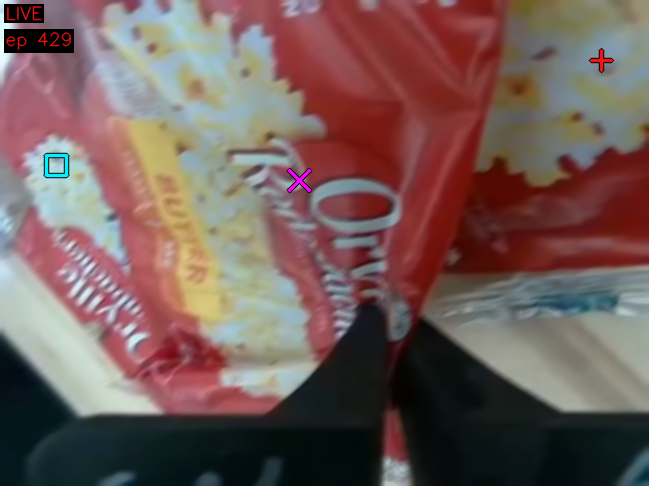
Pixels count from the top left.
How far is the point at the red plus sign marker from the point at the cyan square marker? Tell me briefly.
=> roughly 172 mm
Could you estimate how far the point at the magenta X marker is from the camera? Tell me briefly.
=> Approximately 105 mm.
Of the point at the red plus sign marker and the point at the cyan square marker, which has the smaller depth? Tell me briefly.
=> the point at the red plus sign marker
